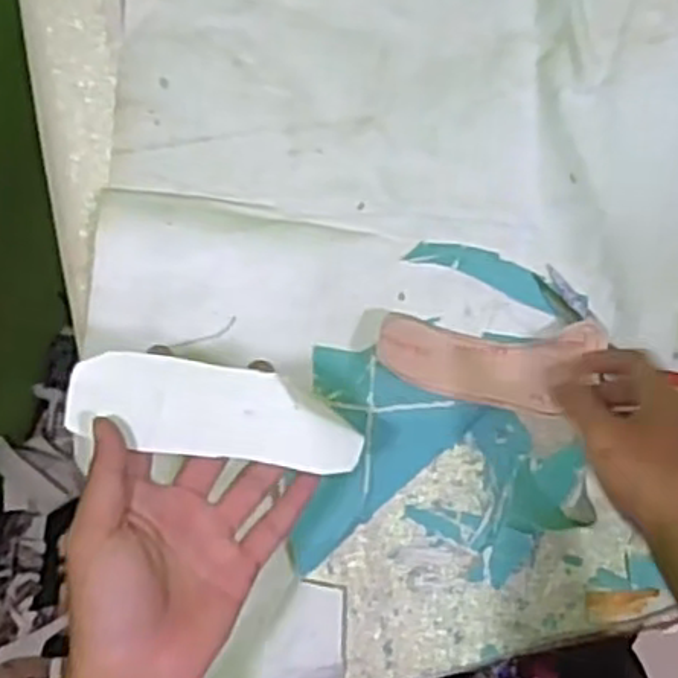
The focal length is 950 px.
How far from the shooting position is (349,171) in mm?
719

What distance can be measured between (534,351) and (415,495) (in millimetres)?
136

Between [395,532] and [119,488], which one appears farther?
[395,532]

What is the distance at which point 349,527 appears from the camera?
678 millimetres

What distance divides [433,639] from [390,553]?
68mm

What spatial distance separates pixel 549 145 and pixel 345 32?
0.568 feet

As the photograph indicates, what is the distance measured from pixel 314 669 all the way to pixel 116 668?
22.9 centimetres

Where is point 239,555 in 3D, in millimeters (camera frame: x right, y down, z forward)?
(-51, 116, 513)

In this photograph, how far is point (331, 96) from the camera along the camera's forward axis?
0.730m

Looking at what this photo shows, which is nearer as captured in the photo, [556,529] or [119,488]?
[119,488]

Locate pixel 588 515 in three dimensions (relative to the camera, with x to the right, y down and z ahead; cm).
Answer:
(18.0, 12.7, 65.8)

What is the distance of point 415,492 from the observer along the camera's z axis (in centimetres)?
68.6

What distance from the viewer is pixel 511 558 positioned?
664 mm

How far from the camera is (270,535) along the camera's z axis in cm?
51.8

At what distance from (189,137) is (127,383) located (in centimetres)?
26.9

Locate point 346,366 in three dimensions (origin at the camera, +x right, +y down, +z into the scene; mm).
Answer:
(8, 21, 693)

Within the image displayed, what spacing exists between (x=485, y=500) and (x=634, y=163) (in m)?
0.271

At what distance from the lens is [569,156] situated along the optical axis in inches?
27.36

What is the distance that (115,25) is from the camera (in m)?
0.738

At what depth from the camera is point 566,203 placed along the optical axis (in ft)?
2.281
